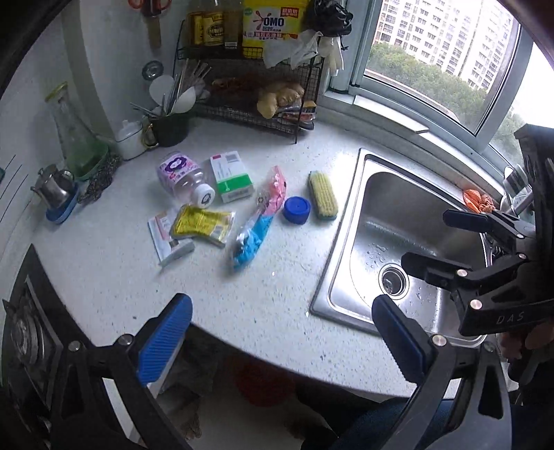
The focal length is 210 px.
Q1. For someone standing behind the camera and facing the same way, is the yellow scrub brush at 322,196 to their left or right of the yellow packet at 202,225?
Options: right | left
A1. right

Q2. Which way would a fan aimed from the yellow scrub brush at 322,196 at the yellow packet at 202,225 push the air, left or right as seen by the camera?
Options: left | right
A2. left

